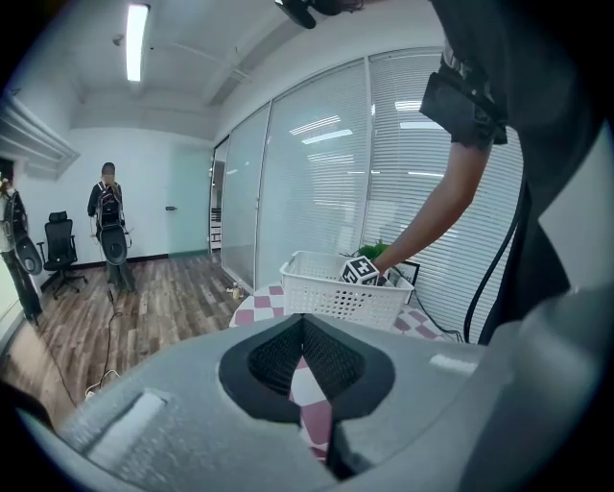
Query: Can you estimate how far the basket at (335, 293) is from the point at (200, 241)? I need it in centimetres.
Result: 354.4 centimetres.
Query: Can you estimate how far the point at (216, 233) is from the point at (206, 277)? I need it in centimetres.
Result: 146.6 centimetres.
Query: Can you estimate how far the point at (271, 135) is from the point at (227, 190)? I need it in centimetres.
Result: 117.0 centimetres.
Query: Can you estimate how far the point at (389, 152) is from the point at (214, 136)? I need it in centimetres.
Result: 364.6 centimetres.
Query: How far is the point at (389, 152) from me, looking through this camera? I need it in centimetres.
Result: 69.4 centimetres.
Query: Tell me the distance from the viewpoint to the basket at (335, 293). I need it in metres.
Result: 0.345 metres.
